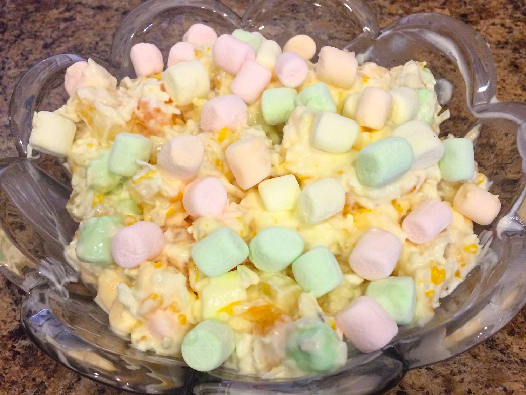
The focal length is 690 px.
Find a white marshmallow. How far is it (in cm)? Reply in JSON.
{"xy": [333, 132], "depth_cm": 17.7}
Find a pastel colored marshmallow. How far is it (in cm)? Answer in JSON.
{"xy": [366, 324], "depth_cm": 16.0}
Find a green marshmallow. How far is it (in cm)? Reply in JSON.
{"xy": [315, 347], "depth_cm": 15.2}
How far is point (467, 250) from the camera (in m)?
0.18
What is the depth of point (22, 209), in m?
0.19
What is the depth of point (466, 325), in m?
0.17
